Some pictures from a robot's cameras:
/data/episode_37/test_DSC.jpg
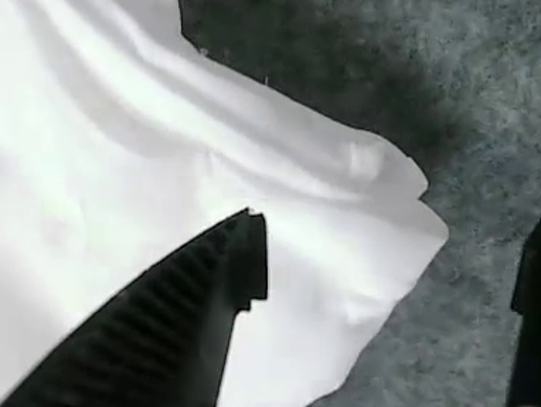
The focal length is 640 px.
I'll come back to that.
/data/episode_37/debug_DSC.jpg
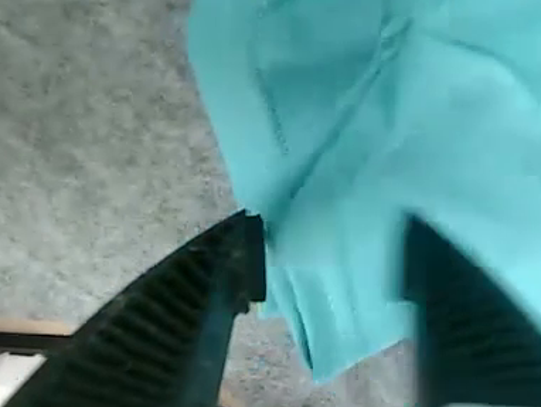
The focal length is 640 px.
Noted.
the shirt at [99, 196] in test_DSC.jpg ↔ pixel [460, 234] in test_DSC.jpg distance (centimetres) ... 10.5
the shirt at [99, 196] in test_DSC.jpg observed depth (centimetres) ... 19.4
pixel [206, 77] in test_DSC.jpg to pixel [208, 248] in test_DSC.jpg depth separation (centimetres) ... 4.5
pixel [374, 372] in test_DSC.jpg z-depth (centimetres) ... 20.1
